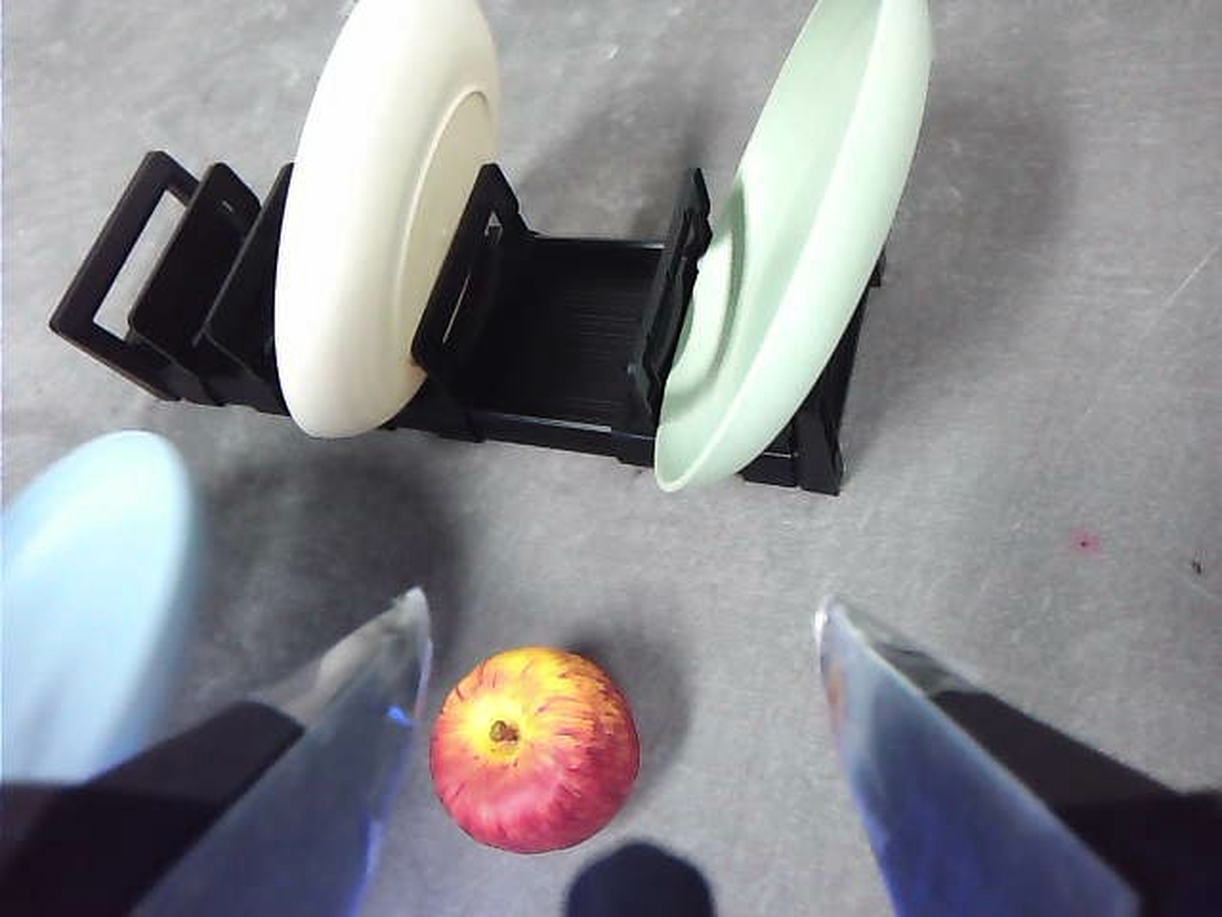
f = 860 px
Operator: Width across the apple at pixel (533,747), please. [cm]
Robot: about 7.6 cm
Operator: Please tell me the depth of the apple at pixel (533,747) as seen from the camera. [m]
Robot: about 0.294 m
